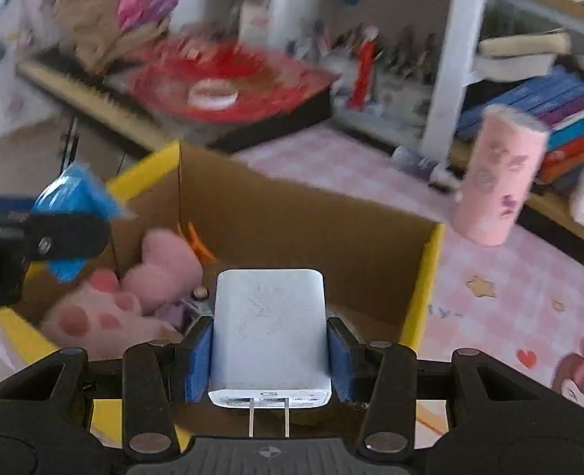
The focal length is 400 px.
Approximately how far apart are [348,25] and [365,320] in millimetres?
779

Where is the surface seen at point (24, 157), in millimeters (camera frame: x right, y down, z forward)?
(-1533, -457, 1908)

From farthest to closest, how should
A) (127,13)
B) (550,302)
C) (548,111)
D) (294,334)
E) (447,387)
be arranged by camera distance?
(127,13)
(548,111)
(550,302)
(294,334)
(447,387)

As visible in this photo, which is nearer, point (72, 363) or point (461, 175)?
point (72, 363)

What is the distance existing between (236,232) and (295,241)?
0.195 ft

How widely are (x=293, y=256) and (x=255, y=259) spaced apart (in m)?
0.042

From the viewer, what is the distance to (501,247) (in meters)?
0.475

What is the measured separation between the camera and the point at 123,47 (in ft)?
2.727

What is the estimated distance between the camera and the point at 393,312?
13.52 inches

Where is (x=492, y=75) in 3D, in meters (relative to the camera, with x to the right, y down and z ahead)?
(0.297, -0.234, 0.503)

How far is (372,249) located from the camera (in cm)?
31.5

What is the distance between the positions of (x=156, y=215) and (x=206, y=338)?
0.254m

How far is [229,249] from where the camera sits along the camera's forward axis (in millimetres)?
386

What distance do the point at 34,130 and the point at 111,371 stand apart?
107.22 inches

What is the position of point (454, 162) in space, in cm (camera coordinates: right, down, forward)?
(25.5, -11.5, 58.6)

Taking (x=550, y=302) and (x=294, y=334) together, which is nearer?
(x=294, y=334)

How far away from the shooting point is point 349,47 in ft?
2.566

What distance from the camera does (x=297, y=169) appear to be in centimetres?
56.7

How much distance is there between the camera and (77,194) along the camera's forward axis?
14.6cm

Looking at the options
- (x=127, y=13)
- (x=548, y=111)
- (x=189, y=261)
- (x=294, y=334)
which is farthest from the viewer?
(x=127, y=13)

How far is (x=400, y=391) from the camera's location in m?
0.073

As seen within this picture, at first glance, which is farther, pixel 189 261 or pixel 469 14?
pixel 469 14

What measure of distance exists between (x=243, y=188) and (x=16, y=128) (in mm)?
2485
